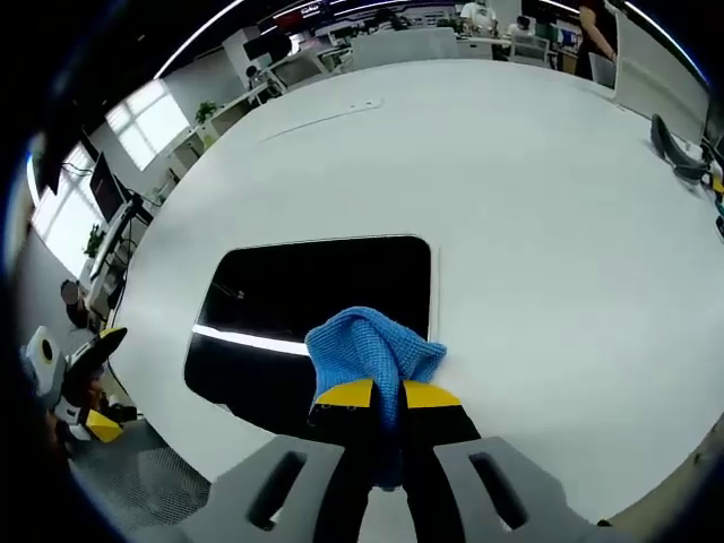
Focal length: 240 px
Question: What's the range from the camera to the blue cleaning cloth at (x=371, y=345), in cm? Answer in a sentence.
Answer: The blue cleaning cloth at (x=371, y=345) lies at roughly 10.6 cm from the camera.

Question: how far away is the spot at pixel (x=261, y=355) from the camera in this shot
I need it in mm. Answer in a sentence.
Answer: The z-distance from the camera to the spot at pixel (x=261, y=355) is 158 mm.

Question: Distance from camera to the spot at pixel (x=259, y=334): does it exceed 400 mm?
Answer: No

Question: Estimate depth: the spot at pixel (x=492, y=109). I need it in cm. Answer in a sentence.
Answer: The range from the camera to the spot at pixel (x=492, y=109) is 28.6 cm.

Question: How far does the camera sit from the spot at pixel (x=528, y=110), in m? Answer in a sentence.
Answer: From the viewpoint of this photo, the spot at pixel (x=528, y=110) is 0.273 m away.

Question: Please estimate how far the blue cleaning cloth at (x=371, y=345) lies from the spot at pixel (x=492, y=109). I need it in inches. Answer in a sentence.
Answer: In the real scene, the blue cleaning cloth at (x=371, y=345) and the spot at pixel (x=492, y=109) are separated by 16.0 in, point to point.

